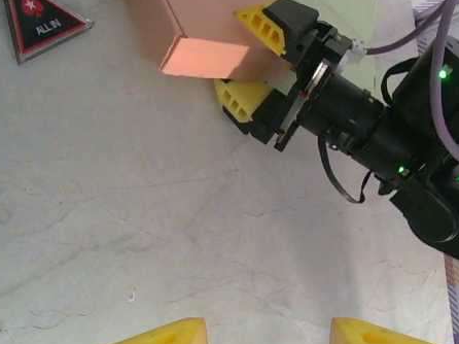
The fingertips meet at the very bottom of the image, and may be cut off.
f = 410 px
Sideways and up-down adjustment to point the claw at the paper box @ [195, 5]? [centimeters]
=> left 6cm, up 6cm
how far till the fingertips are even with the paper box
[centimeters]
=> 29cm
